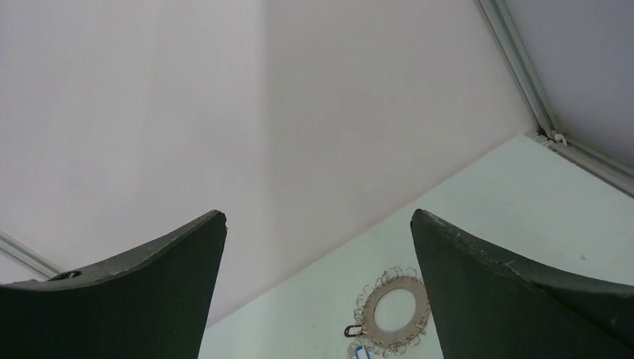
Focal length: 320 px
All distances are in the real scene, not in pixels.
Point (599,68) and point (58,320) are 61.3 cm apart.
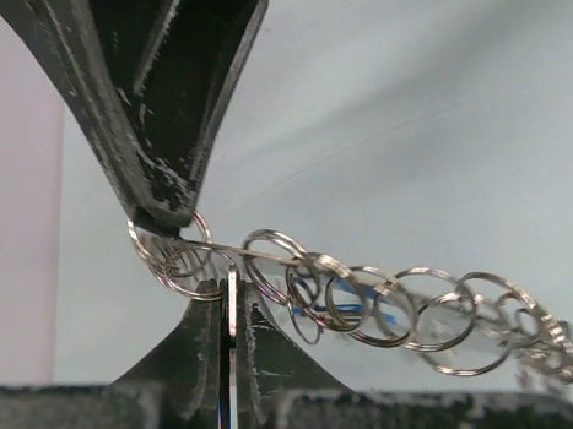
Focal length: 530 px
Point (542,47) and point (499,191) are 10.3 cm apart.
